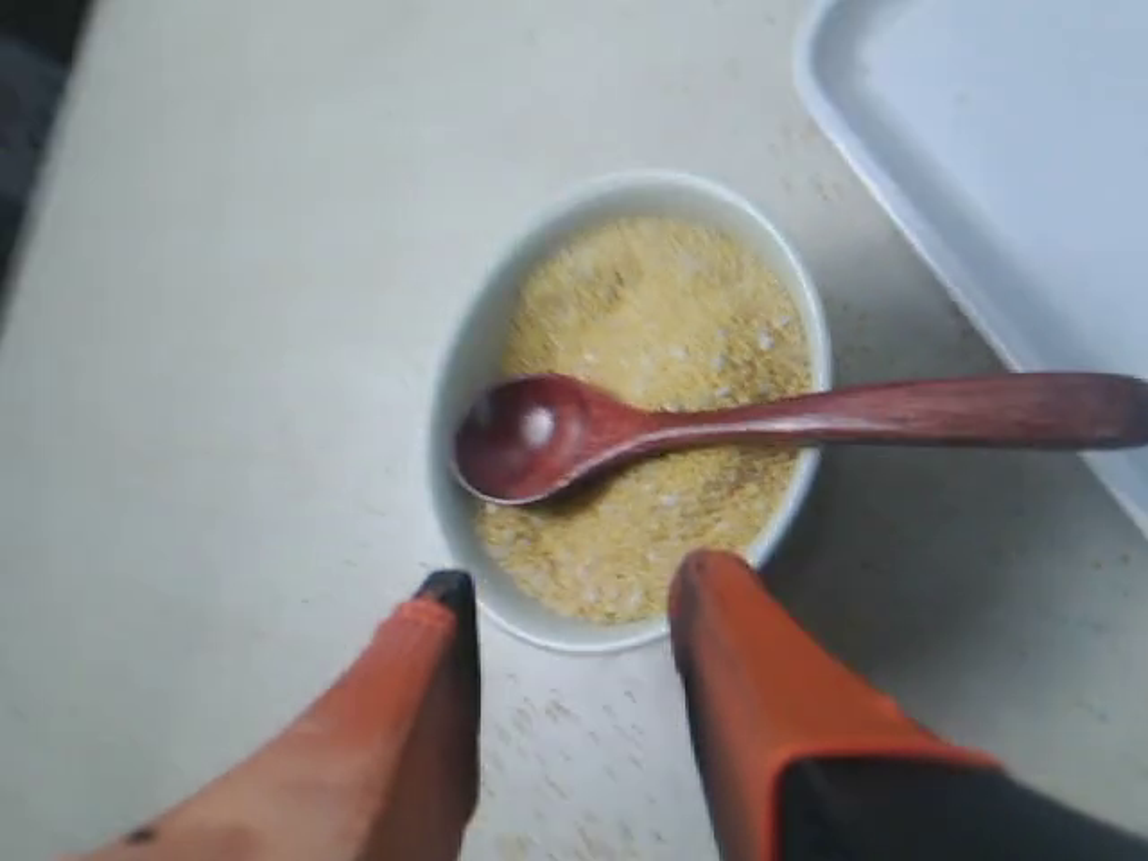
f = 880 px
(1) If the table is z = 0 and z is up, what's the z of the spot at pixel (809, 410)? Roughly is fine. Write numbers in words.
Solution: sixty-one millimetres
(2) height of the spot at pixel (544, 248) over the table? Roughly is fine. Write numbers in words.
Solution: forty-nine millimetres
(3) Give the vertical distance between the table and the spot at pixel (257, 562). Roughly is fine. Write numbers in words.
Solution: zero millimetres
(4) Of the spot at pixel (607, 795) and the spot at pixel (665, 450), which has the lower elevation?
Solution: the spot at pixel (607, 795)
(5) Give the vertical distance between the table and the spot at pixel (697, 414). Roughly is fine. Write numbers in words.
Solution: fifty-five millimetres
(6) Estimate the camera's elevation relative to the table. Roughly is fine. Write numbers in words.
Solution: two hundred thirty-three millimetres
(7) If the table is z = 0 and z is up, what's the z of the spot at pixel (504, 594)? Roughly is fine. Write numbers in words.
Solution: forty-nine millimetres
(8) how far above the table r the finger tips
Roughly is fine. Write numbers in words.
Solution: one hundred thirty-two millimetres
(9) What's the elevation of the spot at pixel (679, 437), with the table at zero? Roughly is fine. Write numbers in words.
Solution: fifty-five millimetres
